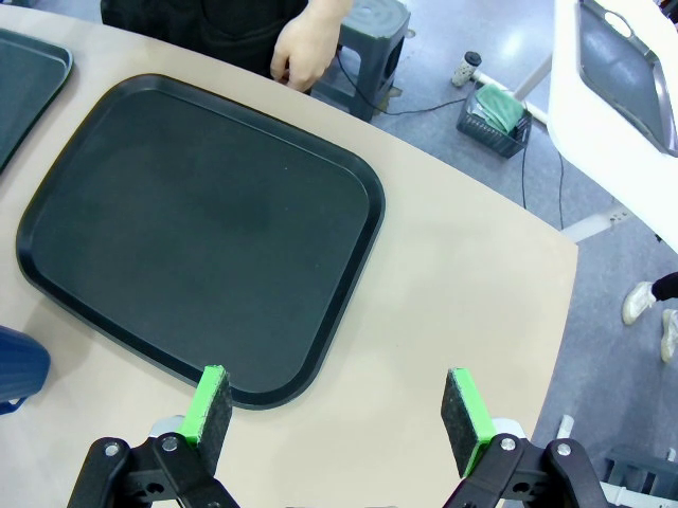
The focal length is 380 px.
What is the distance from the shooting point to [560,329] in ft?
1.28

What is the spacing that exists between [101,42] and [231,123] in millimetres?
251

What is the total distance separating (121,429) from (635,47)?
1135mm

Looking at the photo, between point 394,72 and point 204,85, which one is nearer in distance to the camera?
point 204,85

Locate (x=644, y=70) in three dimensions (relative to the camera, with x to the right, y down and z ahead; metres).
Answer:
(0.664, -0.421, 0.558)

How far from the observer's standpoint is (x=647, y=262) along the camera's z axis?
4.990 feet

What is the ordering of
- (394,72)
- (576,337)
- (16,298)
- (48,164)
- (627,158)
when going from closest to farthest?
(16,298) < (48,164) < (627,158) < (576,337) < (394,72)

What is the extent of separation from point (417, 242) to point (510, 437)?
30.4 cm

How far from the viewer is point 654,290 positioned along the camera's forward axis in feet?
4.40

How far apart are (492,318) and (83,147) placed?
0.48 meters

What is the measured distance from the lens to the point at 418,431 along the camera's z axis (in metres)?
0.34

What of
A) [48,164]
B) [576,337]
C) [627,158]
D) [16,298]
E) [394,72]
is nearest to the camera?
[16,298]

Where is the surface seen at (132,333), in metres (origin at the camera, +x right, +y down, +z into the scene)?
(-0.189, 0.064, 0.311)

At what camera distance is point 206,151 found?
364 mm

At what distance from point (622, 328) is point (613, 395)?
12.15 inches

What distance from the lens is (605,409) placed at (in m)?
1.30

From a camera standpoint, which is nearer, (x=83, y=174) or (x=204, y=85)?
(x=83, y=174)

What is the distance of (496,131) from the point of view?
1.40 meters

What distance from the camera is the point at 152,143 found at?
14.03 inches

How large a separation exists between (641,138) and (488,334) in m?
0.52

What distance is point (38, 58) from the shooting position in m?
0.35

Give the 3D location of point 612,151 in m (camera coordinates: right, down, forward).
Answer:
(0.438, -0.179, 0.485)

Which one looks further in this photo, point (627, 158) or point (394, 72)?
point (394, 72)
